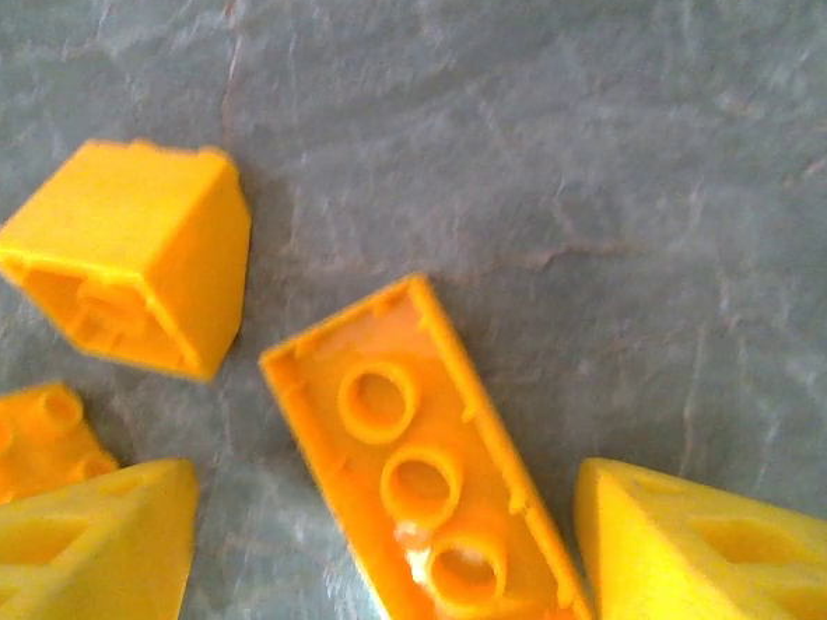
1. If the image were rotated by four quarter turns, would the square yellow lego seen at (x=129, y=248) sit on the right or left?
left
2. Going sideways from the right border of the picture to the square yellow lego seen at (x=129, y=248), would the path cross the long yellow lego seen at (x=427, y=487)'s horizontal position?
yes
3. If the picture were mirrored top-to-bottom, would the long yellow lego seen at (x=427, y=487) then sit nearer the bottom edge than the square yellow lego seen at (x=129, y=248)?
no
